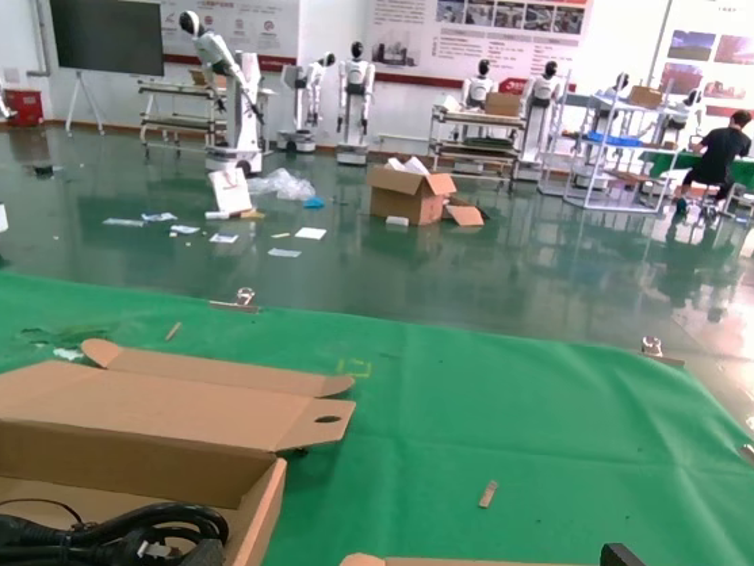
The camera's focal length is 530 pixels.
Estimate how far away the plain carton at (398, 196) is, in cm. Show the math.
Real size ~ 58.9 cm
Opposite edges: (371, 193), (443, 201)
Apparent size = sqrt((443 - 371)**2 + (201 - 193)**2) = 72 px
Depth = focal length * real size / apparent size = 530 * 58.9 / 72 = 433.6 cm
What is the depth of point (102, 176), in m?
4.543
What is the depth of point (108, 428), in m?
0.400
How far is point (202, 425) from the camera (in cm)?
43.1
